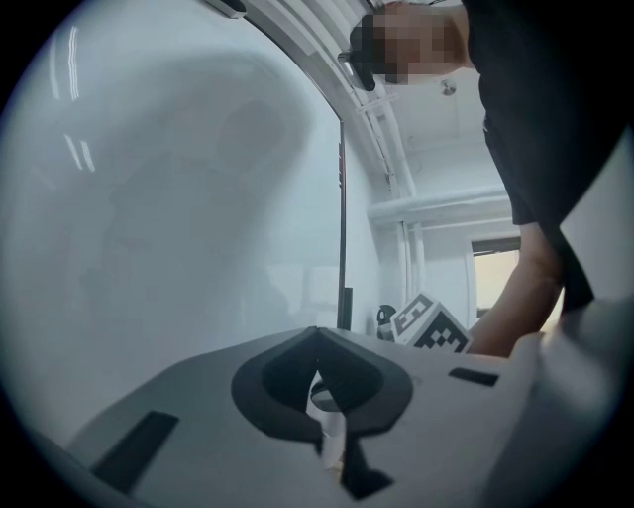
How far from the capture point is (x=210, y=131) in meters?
0.11

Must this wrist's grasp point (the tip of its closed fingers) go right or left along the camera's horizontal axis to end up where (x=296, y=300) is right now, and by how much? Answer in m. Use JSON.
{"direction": "left", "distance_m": 0.036}

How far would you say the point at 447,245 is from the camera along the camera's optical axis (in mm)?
1481

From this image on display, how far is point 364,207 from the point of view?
5.258 feet

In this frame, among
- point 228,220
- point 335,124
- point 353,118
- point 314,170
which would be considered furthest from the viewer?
point 353,118

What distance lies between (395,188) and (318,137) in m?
1.92

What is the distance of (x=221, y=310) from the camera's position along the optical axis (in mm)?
119

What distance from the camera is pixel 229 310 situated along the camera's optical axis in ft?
0.41

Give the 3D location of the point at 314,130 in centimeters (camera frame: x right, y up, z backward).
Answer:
(-0.6, 27.1, -27.5)

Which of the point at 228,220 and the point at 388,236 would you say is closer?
the point at 228,220

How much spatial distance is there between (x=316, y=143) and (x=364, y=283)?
1305mm

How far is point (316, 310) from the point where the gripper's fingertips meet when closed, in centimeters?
12.8

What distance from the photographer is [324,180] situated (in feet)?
0.94

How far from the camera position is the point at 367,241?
1.56 m

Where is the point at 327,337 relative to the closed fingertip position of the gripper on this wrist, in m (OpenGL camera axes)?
(-0.001, -0.002, 0.020)

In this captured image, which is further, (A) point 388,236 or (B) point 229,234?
(A) point 388,236

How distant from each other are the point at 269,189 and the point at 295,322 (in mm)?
179

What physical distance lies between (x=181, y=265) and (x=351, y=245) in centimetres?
117.5

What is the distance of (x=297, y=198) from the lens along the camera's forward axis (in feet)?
0.71

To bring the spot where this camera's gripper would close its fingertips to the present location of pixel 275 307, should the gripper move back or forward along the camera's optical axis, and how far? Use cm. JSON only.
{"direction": "forward", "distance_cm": 6.0}

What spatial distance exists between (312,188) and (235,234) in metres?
0.17

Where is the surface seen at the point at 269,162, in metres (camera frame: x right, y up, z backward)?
(-0.063, 0.122, -0.176)

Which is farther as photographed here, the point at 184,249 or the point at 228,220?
the point at 228,220

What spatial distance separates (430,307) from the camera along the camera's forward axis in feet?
0.40

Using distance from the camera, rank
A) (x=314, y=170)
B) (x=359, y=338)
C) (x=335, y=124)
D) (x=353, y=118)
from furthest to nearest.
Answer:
(x=353, y=118) → (x=335, y=124) → (x=314, y=170) → (x=359, y=338)

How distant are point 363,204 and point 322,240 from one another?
4.907 ft

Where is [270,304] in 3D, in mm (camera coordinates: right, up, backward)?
(-54, -59, -164)
